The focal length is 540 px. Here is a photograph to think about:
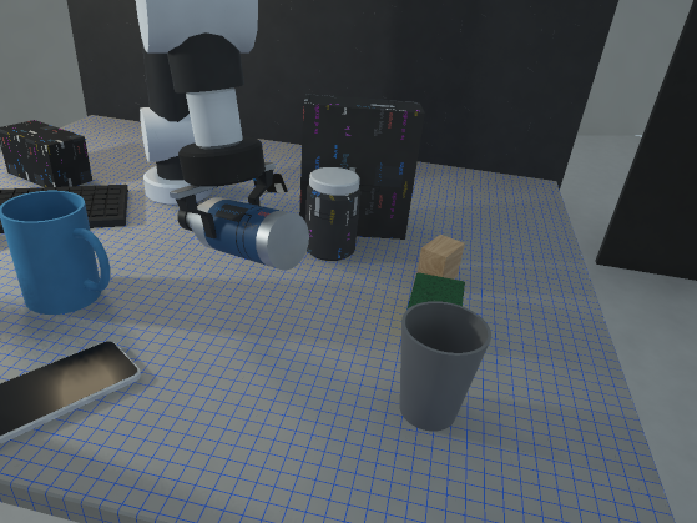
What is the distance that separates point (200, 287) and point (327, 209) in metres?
0.190

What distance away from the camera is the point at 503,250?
2.680 feet

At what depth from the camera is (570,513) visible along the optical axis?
1.400ft

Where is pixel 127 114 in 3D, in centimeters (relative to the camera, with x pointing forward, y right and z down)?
(121.8, -49.7, -33.1)

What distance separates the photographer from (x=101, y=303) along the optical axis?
61.7 cm

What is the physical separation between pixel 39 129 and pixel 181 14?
0.598m

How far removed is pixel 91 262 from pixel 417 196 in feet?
1.855

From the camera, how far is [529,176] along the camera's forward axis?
1.105 metres

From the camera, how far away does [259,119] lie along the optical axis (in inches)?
45.74

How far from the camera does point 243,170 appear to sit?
0.491 metres

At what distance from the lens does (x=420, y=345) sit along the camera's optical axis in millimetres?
438

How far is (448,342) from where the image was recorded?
0.508m

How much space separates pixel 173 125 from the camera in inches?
32.06

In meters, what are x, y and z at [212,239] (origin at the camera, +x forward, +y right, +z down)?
(0.529, -0.134, -0.022)

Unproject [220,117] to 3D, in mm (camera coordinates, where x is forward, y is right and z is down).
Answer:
(482, -114, -127)
